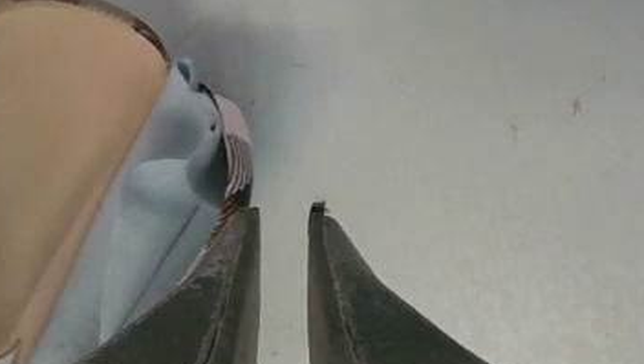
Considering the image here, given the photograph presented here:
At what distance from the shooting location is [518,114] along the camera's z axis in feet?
0.664

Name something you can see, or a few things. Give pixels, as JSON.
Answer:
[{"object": "case", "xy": [4, 171]}]

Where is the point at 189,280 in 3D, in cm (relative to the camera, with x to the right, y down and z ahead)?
(-1.8, 1.3, 10.9)

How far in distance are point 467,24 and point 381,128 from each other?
0.121 feet

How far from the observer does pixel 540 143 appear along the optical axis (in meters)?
0.201

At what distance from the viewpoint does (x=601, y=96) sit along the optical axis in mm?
193

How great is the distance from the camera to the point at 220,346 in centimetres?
8.6

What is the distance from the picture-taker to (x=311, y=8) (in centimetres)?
22.1

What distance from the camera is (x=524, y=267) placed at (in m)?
0.209

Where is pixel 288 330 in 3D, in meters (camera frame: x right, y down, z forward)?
(-0.011, 0.045, 0.245)

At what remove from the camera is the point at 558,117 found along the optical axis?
0.650ft

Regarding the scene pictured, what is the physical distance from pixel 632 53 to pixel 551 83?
2.0 centimetres

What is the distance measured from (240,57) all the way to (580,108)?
3.85 inches

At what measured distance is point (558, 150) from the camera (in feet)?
0.655
